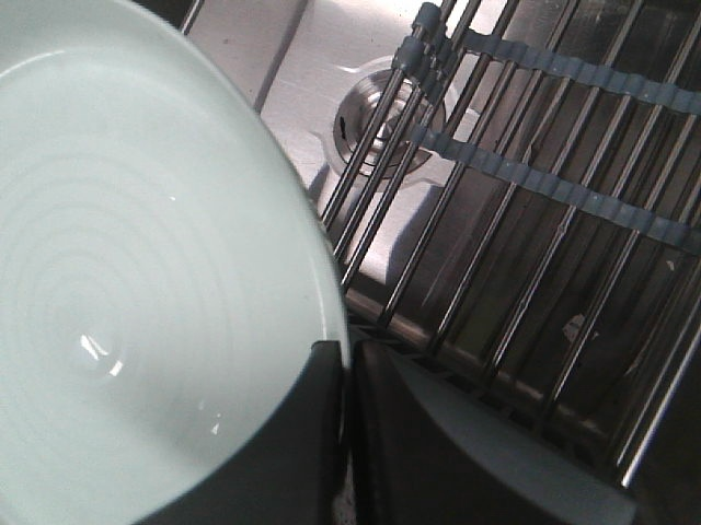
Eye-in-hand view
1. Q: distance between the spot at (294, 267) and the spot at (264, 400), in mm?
35 mm
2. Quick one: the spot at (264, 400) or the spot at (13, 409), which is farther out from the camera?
The spot at (13, 409)
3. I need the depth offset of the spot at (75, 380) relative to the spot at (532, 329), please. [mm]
-238 mm
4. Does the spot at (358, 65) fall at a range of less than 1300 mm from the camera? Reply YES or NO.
YES
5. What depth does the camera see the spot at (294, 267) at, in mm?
133 mm
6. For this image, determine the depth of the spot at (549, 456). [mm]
223 mm
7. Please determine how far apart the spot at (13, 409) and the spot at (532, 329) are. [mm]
329 mm
